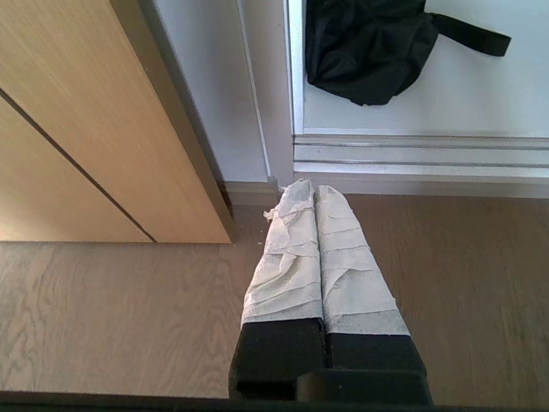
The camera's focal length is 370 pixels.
how much deeper in the frame is pixel (544, 373) than the wood-coloured cabinet @ (40, 115)
Give it in inches. Digits only.
9.3
40 inches — is pixel (168, 222) closer than that to the camera? Answer yes or no.
Yes.
Find the depth of pixel (245, 195). Give it in inches. Digits only.
29.6
Say whether pixel (384, 151) is located less than 20 inches from the camera that shot this. Answer yes or no.
No.
Pixel (155, 166) is how far from the camera? Give it in inches. Digits only.
18.2
